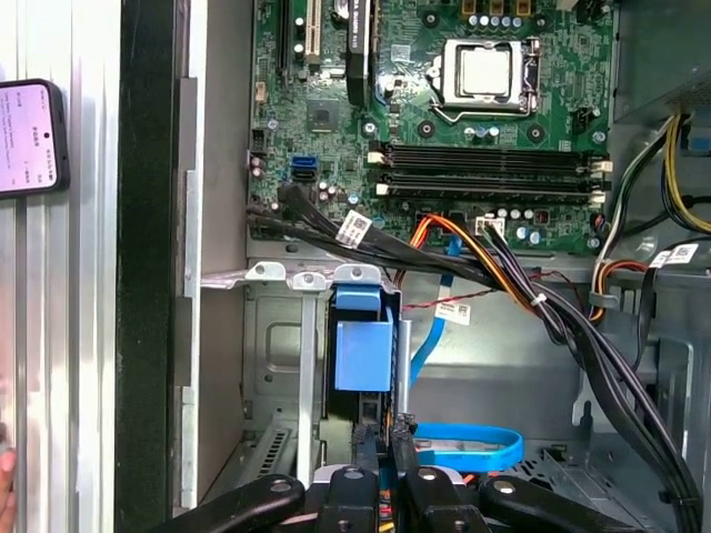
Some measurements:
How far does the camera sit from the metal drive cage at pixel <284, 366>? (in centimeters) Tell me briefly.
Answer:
Looks like 32.1 centimeters.
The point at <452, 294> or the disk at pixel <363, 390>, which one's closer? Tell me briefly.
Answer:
The disk at pixel <363, 390> is closer to the camera.
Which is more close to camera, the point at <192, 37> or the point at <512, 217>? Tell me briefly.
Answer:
The point at <192, 37> sits closer.
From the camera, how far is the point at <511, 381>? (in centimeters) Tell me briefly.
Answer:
About 32.4 centimeters from the camera.
